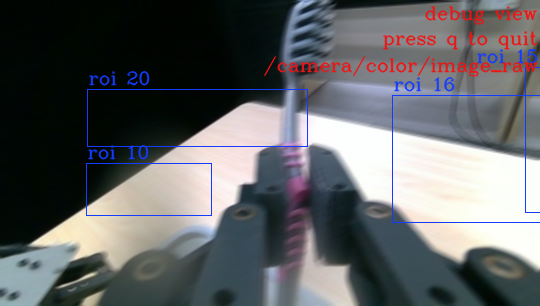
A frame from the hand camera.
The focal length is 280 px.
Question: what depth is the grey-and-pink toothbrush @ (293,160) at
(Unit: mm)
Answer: Approximately 103 mm

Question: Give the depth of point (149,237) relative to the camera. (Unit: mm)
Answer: Approximately 369 mm

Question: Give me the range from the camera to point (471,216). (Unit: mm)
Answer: Approximately 295 mm

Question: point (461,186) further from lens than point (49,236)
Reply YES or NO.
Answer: NO

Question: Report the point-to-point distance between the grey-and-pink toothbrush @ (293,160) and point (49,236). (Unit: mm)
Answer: Approximately 477 mm

